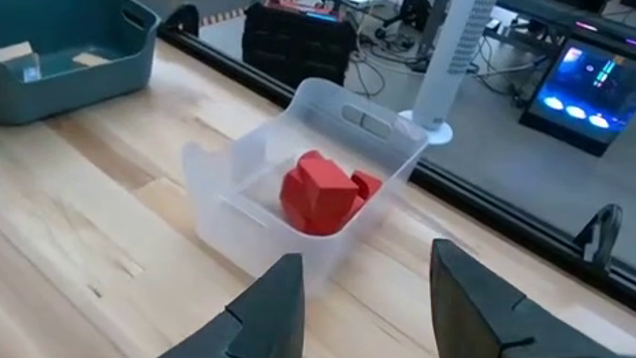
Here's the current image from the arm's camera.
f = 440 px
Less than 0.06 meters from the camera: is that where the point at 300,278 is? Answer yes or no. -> No.
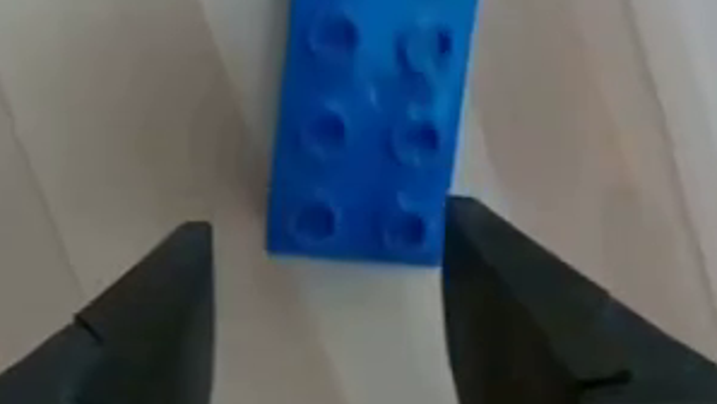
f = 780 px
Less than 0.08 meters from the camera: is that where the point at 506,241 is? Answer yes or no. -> No.
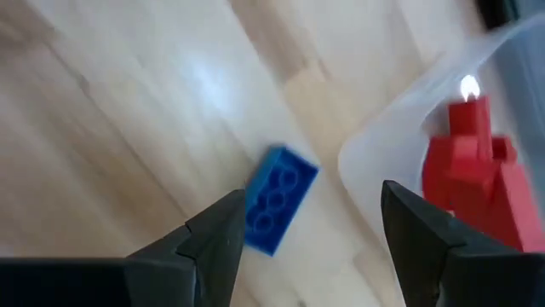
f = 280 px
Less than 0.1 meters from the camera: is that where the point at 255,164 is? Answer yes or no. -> No.
